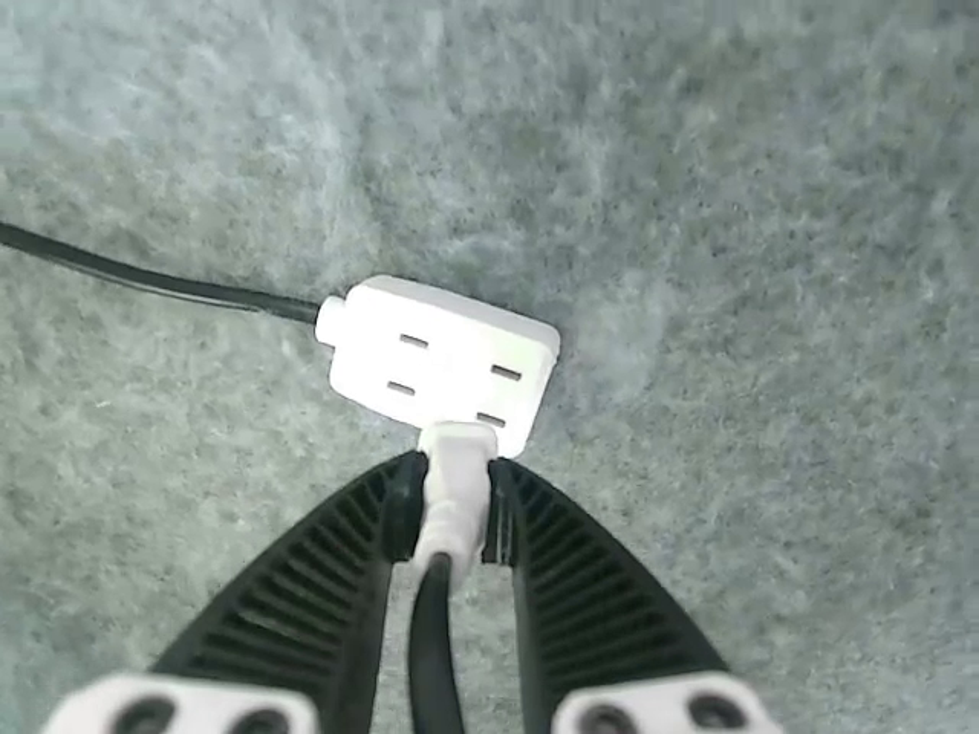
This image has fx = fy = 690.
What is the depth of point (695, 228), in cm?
16.4
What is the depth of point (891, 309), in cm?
16.5
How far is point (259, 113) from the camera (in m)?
0.164
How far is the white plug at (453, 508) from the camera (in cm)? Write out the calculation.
True size ~ 1.1 cm
Endpoints: (424, 507), (488, 511)
Size in pixels = sqrt((488 - 424)**2 + (511 - 507)**2) = 64 px
Depth = focal length * true size / size in pixels = 690 * 1.1 / 64 = 11.9 cm
